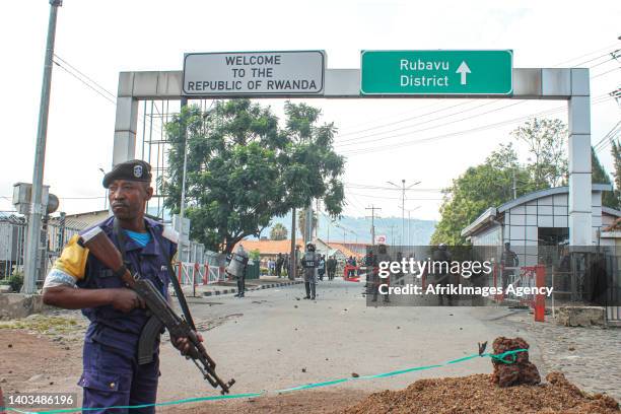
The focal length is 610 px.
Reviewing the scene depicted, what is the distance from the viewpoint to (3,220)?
46.2 feet

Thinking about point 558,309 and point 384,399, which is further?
point 558,309

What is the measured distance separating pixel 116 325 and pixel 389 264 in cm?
1515

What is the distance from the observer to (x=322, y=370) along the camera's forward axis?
6.91 meters

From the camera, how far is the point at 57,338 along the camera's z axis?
29.2ft

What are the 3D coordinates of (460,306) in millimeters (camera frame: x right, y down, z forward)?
(3936, 2629, 16094)

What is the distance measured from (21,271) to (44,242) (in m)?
1.50

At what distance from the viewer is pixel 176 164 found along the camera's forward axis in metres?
31.4

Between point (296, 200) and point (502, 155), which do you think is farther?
point (502, 155)

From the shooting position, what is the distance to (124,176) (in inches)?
120

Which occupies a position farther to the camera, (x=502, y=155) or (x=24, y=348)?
(x=502, y=155)

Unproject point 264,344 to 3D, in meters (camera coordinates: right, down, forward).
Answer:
(-0.66, 1.98, 8.80)

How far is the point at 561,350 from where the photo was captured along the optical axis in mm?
8414

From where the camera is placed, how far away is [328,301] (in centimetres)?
1720

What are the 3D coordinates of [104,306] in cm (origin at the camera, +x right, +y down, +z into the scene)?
(-96, 47, 285)

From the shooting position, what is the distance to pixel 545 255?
14555 millimetres

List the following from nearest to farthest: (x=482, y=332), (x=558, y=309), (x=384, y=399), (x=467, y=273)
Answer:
(x=384, y=399)
(x=482, y=332)
(x=558, y=309)
(x=467, y=273)

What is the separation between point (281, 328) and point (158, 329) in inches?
305

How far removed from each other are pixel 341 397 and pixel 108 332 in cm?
311

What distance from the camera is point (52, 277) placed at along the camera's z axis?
9.12 feet

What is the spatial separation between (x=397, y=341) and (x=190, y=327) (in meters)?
6.52

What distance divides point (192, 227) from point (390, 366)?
81.9ft

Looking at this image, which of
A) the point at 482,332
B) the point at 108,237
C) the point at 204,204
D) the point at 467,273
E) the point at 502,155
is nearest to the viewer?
the point at 108,237
